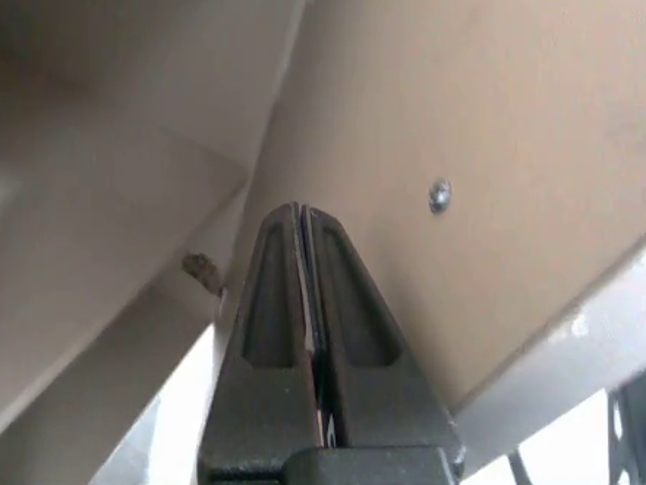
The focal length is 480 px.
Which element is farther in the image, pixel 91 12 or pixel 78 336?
pixel 91 12

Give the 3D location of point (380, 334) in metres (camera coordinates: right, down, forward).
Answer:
(0.010, 0.016, 0.087)

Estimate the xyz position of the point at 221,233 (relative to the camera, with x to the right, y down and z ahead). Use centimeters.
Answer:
(-12.0, -1.0, 55.2)

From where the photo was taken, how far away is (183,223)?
1.367 feet

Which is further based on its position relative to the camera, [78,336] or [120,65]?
[120,65]

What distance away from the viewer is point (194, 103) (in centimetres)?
47.5

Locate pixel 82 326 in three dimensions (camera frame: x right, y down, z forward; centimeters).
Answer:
(-16.9, 5.9, 31.6)

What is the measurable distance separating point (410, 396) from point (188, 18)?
0.438 metres

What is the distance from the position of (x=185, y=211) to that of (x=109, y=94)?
0.184 m

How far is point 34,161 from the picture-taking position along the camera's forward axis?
15.94 inches

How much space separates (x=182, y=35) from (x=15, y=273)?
0.260 meters

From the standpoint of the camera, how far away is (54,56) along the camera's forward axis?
486 millimetres

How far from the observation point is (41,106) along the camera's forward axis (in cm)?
45.8

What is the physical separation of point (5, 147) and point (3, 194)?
64 mm

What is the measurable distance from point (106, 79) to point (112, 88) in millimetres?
10

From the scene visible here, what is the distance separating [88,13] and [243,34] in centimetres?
17.4

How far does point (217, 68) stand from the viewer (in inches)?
17.24

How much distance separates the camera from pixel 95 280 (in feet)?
1.134

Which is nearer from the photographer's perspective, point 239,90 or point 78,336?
point 78,336

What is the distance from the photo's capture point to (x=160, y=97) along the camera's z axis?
0.483m

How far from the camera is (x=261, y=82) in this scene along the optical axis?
1.411 feet
